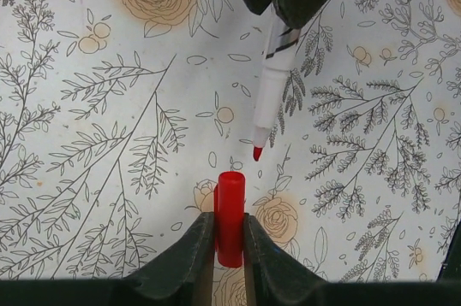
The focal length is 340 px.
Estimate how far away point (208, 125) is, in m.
0.180
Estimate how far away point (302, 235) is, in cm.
18.9
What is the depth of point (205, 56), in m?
0.183
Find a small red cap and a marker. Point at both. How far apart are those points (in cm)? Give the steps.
Small red cap: at (230, 198), depth ≈ 13.3 cm
Marker: at (282, 40), depth ≈ 10.0 cm
Difference across the image ≈ 5.1 cm
Depth difference = 13.3 - 10.0 = 3.3 cm
Straight-line distance = √(difference across the image² + depth difference²) = √(5.1² + 3.3²) = 6.1 cm
